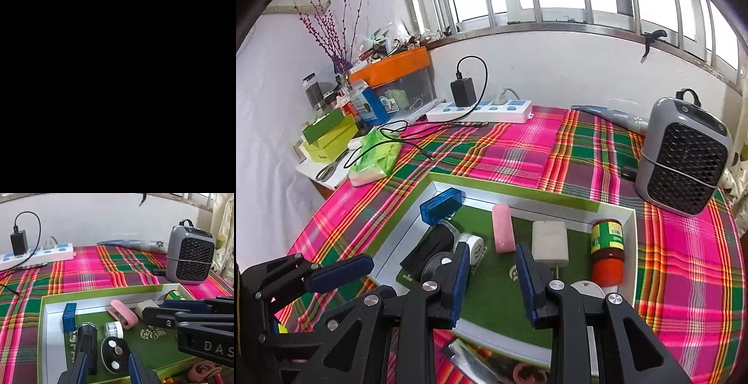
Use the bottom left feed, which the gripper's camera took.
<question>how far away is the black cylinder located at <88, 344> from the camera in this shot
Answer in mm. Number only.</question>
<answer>175</answer>
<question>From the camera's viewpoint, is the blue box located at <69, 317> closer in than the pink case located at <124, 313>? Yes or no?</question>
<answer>yes</answer>
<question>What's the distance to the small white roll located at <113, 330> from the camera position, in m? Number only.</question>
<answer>0.193</answer>
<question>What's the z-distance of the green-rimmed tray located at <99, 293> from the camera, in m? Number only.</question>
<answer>0.251</answer>
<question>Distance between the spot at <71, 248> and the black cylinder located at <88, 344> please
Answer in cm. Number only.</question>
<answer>32.3</answer>
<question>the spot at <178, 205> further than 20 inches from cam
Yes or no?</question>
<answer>yes</answer>
